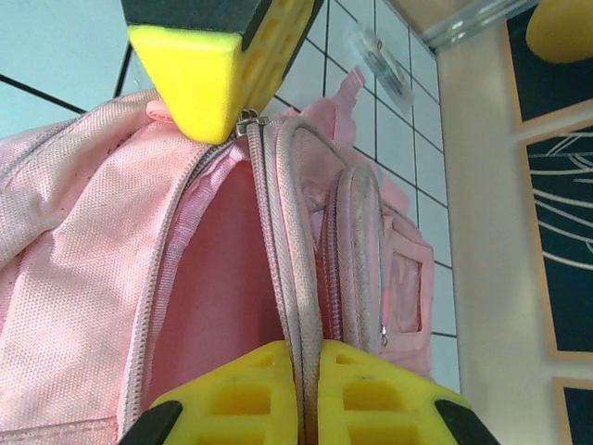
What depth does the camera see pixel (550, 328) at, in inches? Approximately 19.0 in
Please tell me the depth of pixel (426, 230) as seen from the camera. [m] Approximately 0.523 m
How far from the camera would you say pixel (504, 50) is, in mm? Approximately 638 mm
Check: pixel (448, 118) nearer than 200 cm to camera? Yes
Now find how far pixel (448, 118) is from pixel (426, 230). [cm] Approximately 26.5 cm
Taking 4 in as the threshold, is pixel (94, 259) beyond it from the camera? Yes
